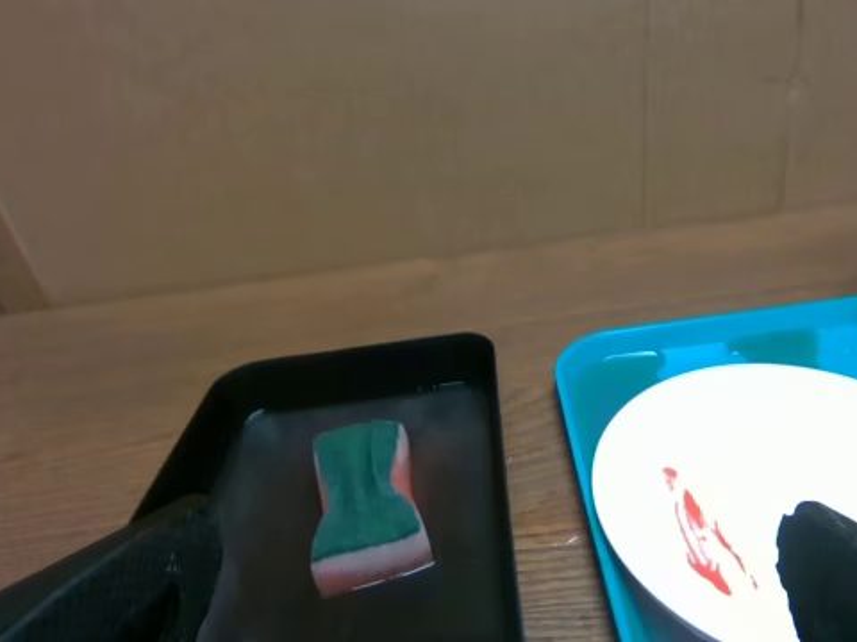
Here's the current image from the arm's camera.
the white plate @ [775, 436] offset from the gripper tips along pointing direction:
19.3 centimetres
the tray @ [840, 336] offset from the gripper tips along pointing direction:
28.8 centimetres
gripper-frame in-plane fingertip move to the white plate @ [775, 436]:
right: 15.4 centimetres, down: 12.8 centimetres
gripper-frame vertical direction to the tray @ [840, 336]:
down
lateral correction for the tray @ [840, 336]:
right: 23.6 centimetres
